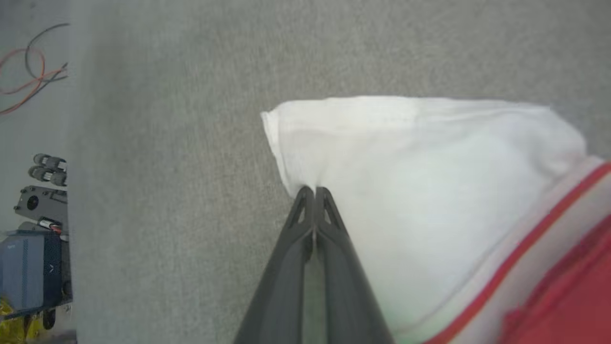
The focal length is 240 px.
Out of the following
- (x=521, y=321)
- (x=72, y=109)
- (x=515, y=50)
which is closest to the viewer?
(x=521, y=321)

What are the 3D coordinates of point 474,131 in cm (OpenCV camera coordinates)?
(7.9, -1.8, 10.7)

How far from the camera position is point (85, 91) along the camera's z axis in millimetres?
165

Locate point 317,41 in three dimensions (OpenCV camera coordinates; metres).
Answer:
(0.007, -0.074, 0.132)

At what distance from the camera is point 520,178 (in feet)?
0.331

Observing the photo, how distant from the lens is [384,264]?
0.338 ft

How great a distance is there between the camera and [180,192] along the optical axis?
0.129m

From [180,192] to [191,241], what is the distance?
0.089ft

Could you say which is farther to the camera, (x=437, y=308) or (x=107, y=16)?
(x=107, y=16)

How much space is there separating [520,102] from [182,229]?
183mm

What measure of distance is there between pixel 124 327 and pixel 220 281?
64mm

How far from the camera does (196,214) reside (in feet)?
0.407

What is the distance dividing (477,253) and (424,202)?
0.030 metres

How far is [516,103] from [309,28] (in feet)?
0.377

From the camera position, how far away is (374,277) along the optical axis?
102 mm

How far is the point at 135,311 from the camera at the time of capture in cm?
12.2

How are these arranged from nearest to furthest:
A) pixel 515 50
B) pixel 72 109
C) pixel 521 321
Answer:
pixel 521 321, pixel 515 50, pixel 72 109

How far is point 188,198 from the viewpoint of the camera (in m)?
0.127

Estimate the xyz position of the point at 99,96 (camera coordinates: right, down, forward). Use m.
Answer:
(-0.144, -0.053, 0.160)

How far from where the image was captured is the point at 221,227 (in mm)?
120

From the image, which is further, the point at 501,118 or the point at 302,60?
the point at 302,60

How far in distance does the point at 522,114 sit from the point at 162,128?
0.629 ft

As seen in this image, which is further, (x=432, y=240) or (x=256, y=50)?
(x=256, y=50)
